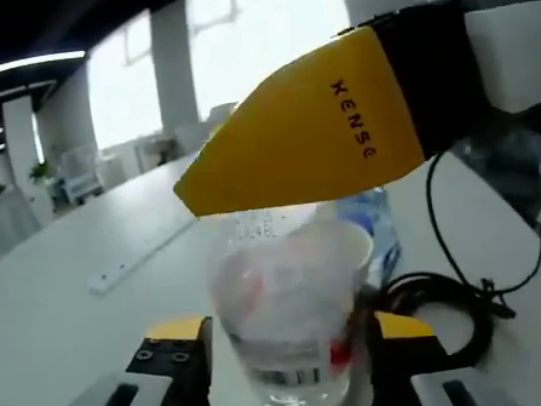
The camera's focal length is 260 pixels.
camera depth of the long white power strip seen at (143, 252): 36.8 centimeters
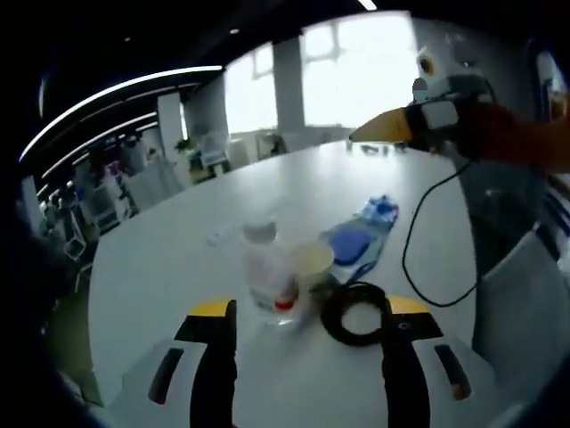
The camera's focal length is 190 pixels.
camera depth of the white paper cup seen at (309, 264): 26.1 centimeters
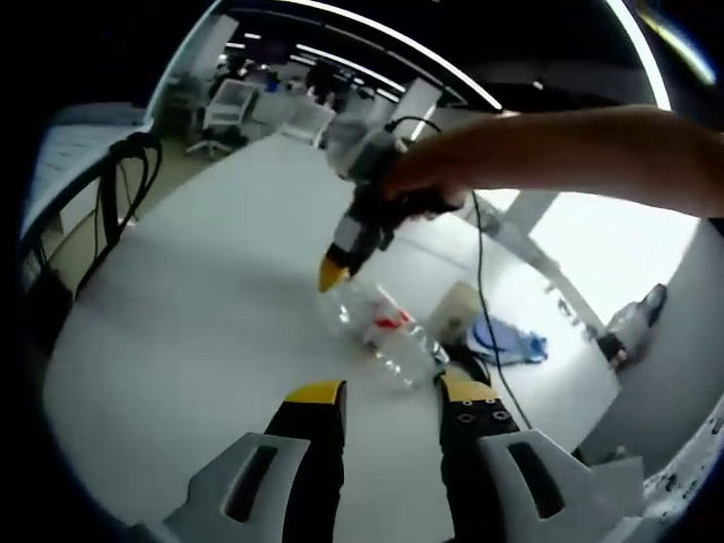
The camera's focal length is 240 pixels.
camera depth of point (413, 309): 38.4 centimeters
